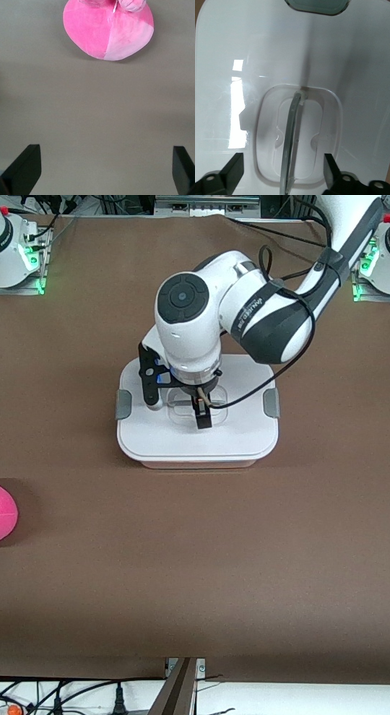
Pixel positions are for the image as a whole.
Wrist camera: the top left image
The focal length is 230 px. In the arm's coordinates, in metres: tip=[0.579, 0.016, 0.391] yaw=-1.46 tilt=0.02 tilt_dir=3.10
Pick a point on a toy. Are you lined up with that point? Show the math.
Toy: at (108, 26)
Going straight down, the gripper lands at: (118, 72)
Gap right in the image ≈ -0.014 m
Gap up in the image ≈ 0.103 m
Image right, in the arm's axes = (cos(yaw), sin(yaw)) = (cos(-1.46), sin(-1.46)) = (0.111, -0.994)
Image up, in the arm's axes = (-sin(yaw), cos(yaw)) = (0.994, 0.111)
Move = gap right × image right + gap up × image up = -0.014 × (0.111, -0.994) + 0.103 × (0.994, 0.111) = (0.101, 0.025) m
Target = tip + move = (0.579, 0.016) + (0.101, 0.025) = (0.680, 0.041) m
Distance to move = √(0.101² + 0.025²) = 0.104 m
Lined up (within 0.02 m)? 0.104 ≥ 0.02, so no
